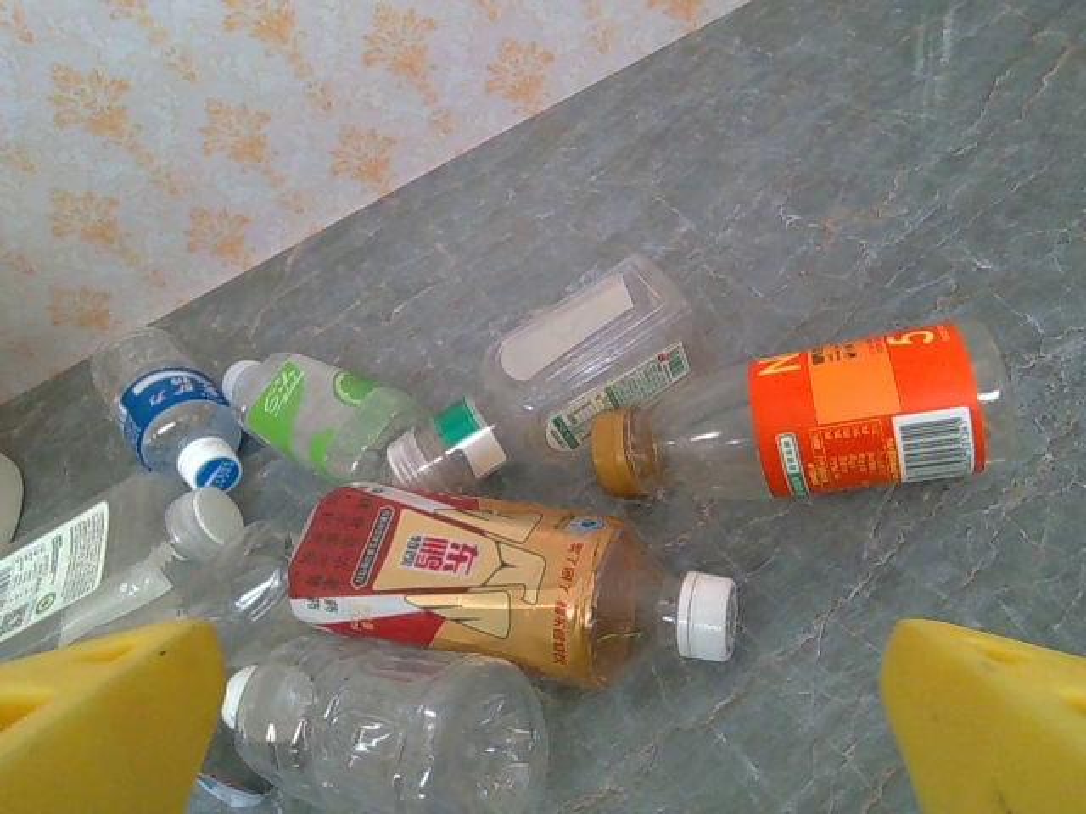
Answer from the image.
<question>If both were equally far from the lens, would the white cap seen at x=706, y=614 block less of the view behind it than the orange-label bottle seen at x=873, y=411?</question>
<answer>yes</answer>
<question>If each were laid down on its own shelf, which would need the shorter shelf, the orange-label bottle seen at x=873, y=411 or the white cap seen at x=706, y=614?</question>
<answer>the white cap</answer>
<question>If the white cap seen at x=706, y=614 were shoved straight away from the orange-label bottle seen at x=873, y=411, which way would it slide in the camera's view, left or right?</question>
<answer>left</answer>
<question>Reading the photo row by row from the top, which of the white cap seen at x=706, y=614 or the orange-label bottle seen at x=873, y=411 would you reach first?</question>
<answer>the orange-label bottle</answer>
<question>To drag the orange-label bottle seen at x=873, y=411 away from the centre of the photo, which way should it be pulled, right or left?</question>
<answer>right</answer>
